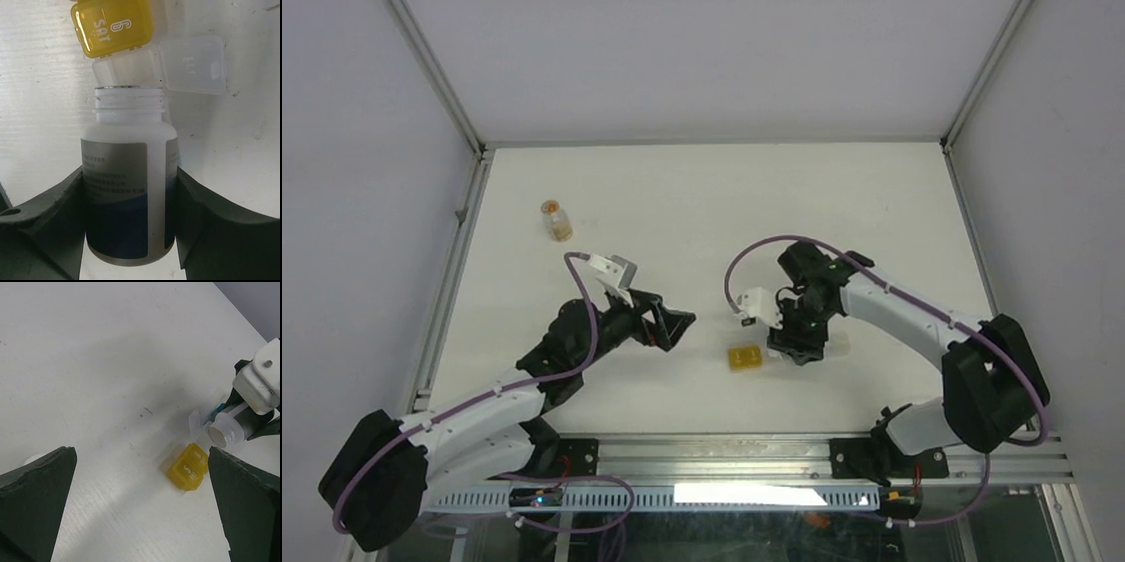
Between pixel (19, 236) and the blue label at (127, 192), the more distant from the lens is the blue label at (127, 192).
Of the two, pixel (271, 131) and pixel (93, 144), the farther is pixel (271, 131).
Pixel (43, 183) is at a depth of 22 centimetres.
